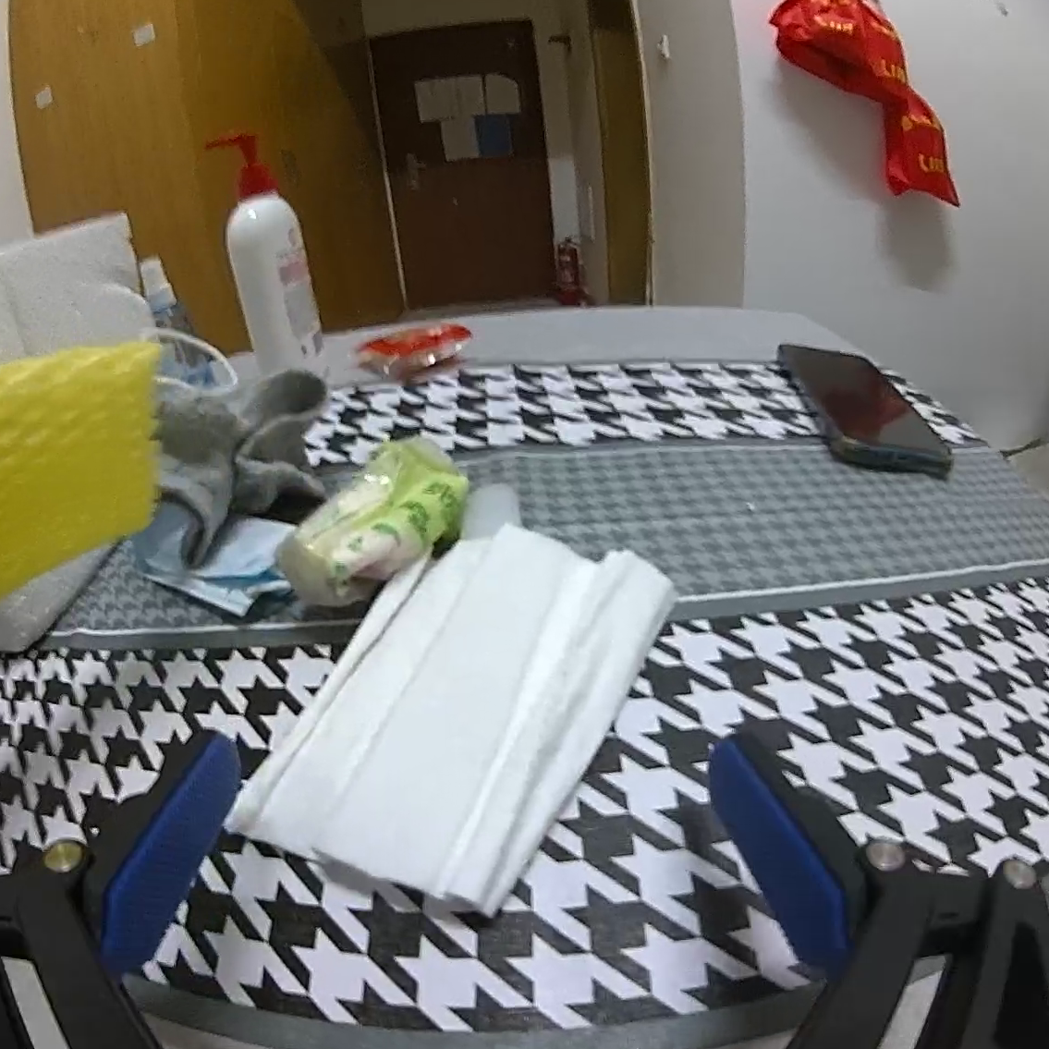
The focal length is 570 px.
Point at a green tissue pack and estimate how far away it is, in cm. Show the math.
Location: (383, 519)
Edge pixels: (338, 492), (409, 565)
Span in pixels = √((409 - 338)² + (565 - 492)²) = 102 px
Physical span ≈ 3.5 cm
Depth = focal length · physical span / span in pixels = 570 · 3.5 / 102 = 19.6 cm
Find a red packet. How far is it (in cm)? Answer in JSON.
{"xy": [415, 347], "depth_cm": 36.1}
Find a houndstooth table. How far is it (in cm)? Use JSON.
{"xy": [885, 700], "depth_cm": 13.5}
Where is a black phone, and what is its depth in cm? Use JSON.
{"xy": [863, 419], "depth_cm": 24.9}
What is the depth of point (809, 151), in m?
0.837
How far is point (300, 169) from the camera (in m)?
1.673
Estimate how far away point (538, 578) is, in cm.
17.2
